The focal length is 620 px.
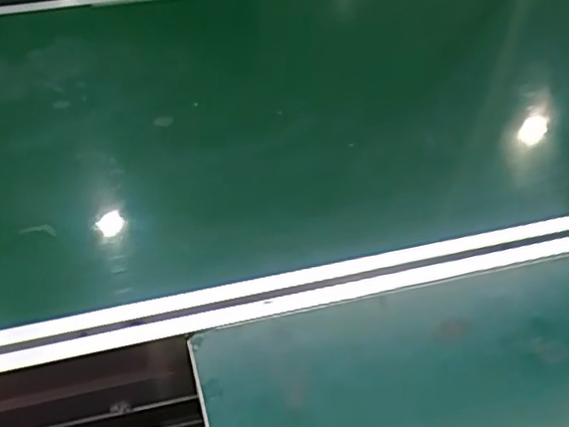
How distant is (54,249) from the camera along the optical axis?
95.3 centimetres

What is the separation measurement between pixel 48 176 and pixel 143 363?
0.518 metres

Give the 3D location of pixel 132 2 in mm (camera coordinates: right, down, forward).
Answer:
(-260, -361, 1039)

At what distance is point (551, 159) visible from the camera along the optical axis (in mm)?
1984

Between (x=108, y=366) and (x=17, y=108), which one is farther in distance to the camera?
(x=17, y=108)

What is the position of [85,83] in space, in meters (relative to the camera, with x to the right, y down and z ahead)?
(-0.245, -0.160, 0.747)

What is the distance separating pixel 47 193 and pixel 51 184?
0.066 ft

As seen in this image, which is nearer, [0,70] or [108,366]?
[108,366]

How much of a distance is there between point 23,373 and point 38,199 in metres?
0.531

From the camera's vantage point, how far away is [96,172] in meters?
0.836

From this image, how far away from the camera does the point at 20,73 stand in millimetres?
771

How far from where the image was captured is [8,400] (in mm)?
405

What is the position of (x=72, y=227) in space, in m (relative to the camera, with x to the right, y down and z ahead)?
(-0.321, 0.021, 0.923)

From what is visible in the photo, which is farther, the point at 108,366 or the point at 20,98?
the point at 20,98

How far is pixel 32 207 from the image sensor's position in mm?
888

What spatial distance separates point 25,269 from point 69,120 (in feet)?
1.091

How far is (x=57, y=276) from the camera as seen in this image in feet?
3.215

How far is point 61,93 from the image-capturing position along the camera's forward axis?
75.8cm

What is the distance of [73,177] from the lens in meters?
0.844

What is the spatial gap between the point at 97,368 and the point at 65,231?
566 millimetres

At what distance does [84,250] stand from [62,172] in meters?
0.162
